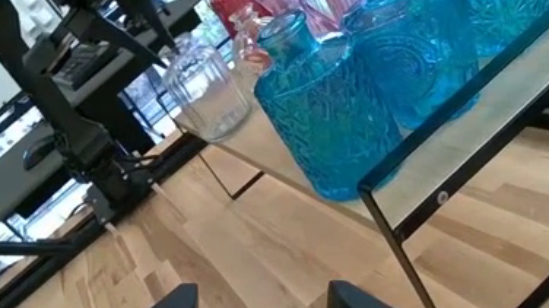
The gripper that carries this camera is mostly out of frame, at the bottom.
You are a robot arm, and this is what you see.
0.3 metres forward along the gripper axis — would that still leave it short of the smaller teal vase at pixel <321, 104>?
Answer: no
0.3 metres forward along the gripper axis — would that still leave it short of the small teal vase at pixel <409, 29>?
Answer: no
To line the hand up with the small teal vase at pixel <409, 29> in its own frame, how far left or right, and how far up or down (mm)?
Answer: 88 to the right / 63 up
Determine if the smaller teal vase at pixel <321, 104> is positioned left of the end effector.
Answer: no
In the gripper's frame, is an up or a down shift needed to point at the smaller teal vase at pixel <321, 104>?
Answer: up
